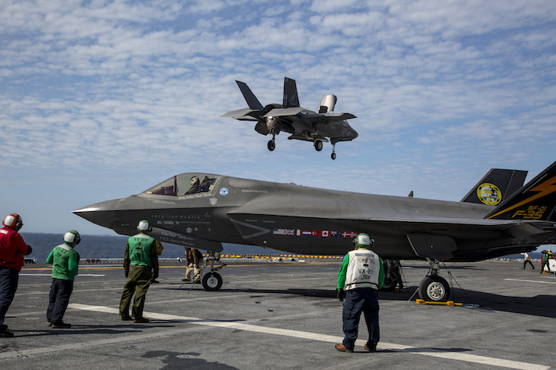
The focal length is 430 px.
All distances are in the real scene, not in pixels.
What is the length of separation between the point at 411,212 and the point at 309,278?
8639mm

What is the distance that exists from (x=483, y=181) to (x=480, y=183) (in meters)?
0.15

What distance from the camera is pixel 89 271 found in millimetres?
22734

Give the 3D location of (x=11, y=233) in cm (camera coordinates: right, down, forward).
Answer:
(-452, 83, 734)

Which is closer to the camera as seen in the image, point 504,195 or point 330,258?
point 504,195

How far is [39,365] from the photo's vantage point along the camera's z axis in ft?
17.4

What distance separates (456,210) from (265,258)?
30.5 m

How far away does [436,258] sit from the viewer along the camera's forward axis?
13.1m

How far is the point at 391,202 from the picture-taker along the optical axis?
15.0 meters

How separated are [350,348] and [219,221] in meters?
8.16

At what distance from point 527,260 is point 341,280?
40.8m

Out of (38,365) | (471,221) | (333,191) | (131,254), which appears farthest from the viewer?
(333,191)

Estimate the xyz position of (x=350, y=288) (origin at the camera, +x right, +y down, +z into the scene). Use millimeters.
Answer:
(1122, 1614, 6711)

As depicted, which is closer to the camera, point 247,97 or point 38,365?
point 38,365

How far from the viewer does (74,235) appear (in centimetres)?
821

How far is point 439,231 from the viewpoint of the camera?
13.3m

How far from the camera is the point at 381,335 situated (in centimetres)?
786

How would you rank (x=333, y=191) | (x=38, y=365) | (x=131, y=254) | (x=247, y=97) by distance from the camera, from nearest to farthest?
1. (x=38, y=365)
2. (x=131, y=254)
3. (x=333, y=191)
4. (x=247, y=97)

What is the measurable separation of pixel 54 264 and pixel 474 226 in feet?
36.2

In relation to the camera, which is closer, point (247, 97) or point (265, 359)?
point (265, 359)

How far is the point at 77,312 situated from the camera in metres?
9.28

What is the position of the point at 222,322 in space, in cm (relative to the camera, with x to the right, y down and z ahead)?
(-112, 275, 862)

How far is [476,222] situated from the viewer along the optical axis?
40.9ft
